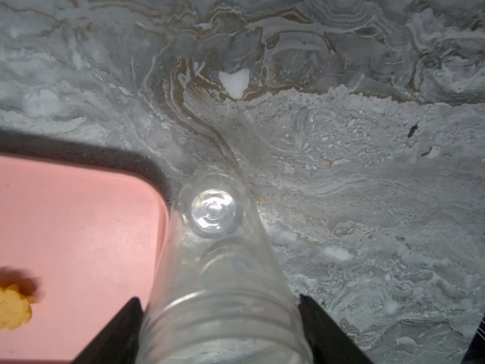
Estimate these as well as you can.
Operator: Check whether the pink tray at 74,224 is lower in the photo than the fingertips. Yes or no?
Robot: no
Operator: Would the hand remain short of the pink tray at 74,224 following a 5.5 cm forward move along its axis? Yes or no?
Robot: yes
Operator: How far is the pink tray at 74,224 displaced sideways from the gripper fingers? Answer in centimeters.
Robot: 12.0 to the left
